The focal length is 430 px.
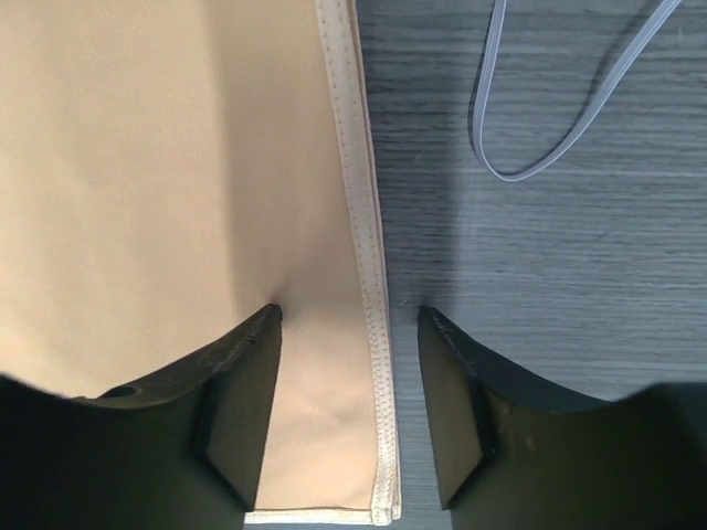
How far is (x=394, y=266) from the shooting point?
14.1 cm

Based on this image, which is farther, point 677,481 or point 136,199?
point 136,199

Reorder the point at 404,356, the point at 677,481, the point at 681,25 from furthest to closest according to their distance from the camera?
the point at 404,356, the point at 681,25, the point at 677,481

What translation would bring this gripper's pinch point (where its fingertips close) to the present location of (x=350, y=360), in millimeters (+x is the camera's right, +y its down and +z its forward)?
(1, 17, 8)

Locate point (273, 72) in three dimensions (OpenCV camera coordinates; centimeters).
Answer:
(-2.2, -5.1, 11.5)

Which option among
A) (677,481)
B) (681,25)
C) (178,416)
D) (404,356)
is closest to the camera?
(677,481)

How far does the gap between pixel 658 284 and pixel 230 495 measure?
0.472 feet

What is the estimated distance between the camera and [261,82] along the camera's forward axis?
11.6 cm

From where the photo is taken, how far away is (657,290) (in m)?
0.144

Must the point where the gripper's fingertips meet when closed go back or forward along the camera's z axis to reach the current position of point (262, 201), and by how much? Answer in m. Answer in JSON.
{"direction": "back", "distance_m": 0.018}

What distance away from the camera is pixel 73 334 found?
15.5cm

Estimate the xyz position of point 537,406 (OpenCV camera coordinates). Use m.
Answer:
(0.027, 0.021, 0.063)

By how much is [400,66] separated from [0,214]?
0.428ft

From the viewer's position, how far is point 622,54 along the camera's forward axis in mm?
112

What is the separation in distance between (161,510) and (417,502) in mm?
158

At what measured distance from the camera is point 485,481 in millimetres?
72

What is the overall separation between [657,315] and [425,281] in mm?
83

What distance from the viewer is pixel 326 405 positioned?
0.168 m

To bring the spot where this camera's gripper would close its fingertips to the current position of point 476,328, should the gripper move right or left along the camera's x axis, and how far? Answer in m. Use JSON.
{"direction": "right", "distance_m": 0.045}

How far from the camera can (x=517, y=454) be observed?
2.29 inches

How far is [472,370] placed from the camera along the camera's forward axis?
0.088m

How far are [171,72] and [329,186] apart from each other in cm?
5.2

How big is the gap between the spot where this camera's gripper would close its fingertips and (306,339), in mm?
18

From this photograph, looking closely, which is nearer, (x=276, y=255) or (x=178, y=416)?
(x=178, y=416)

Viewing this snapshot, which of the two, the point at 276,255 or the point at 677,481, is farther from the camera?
the point at 276,255

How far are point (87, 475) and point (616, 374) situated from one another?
17.1cm

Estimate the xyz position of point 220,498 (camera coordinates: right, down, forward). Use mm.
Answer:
(-26, 46, 83)
